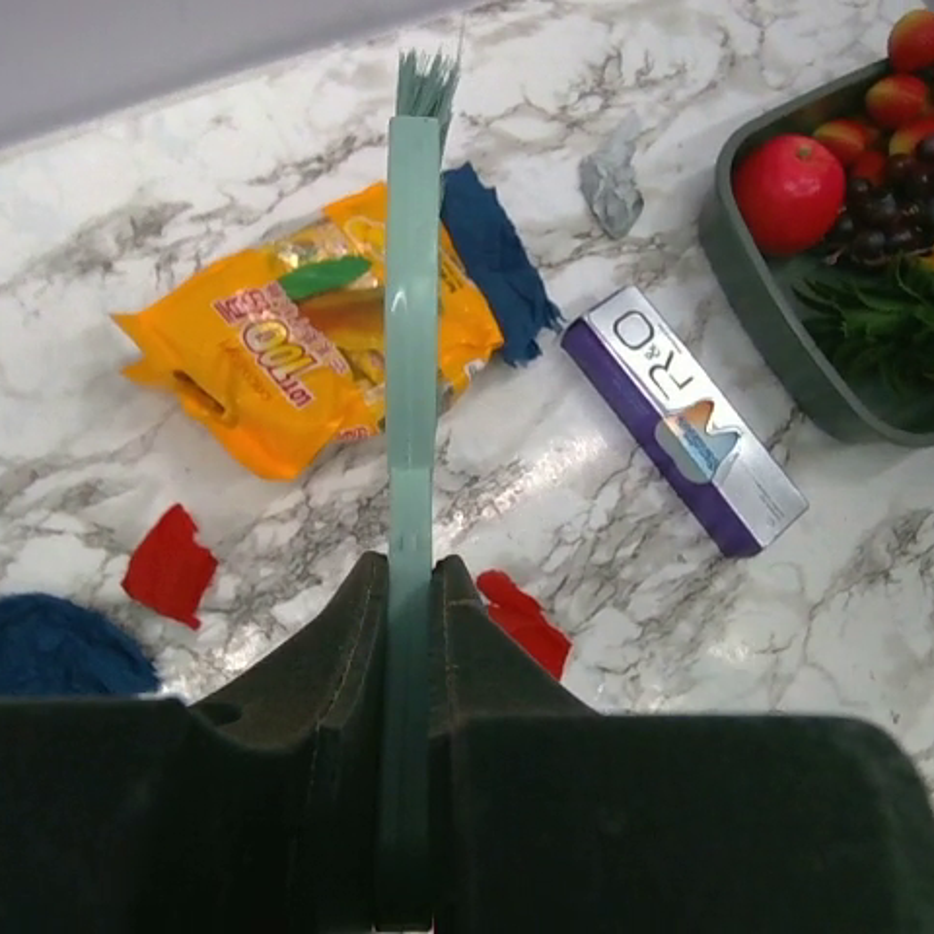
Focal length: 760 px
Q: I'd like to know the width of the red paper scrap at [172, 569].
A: 44 millimetres wide.
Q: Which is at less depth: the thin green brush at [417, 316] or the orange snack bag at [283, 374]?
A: Should be the thin green brush.
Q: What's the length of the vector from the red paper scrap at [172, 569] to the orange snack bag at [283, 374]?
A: My estimate is 130 millimetres.
